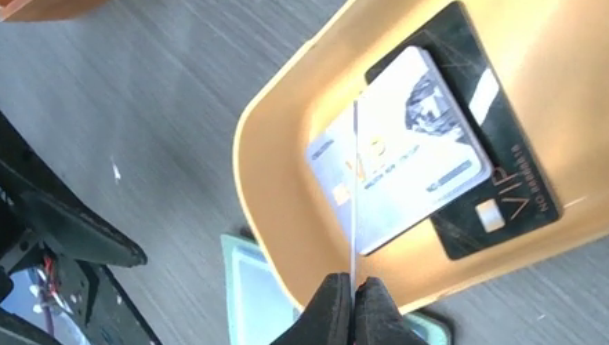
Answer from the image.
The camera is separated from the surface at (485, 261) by 214 mm.
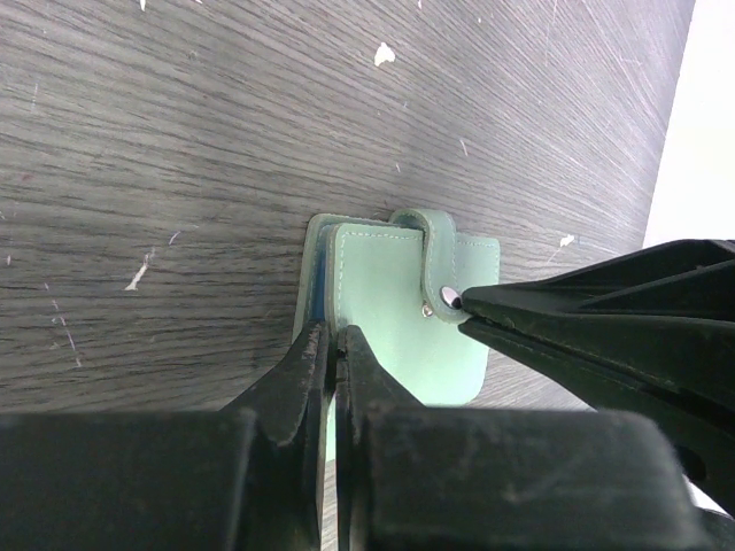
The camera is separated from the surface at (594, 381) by 140 mm.
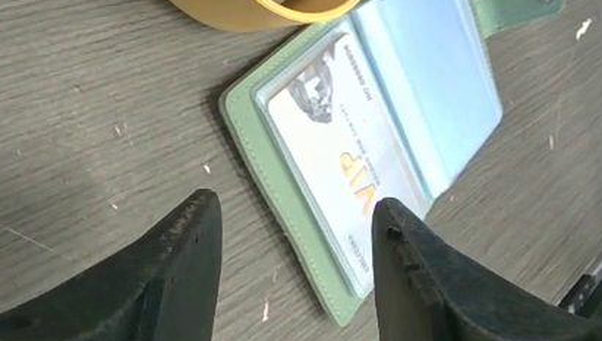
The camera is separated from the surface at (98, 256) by 185 mm.
